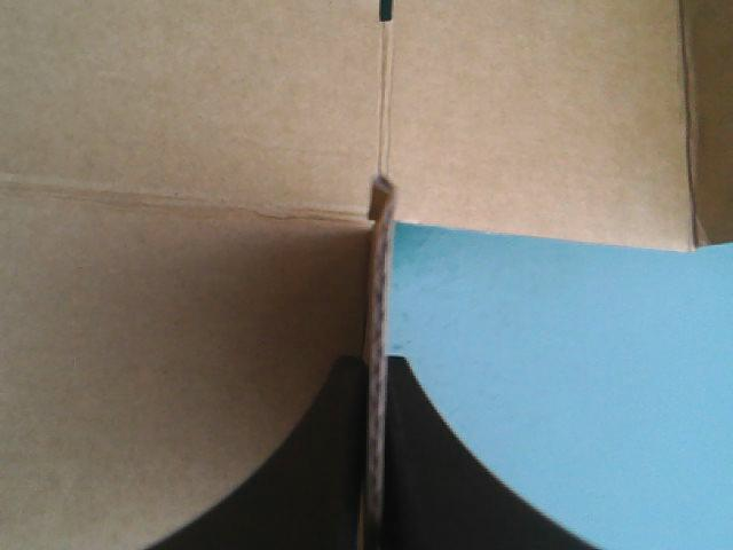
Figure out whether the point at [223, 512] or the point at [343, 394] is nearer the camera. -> The point at [223, 512]
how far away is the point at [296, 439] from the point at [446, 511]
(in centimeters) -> Roughly 2.7 cm
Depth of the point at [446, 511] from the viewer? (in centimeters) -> Roughly 6.7 cm
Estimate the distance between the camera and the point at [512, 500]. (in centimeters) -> Roughly 7.1 cm
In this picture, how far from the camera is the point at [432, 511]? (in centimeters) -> Roughly 6.7 cm
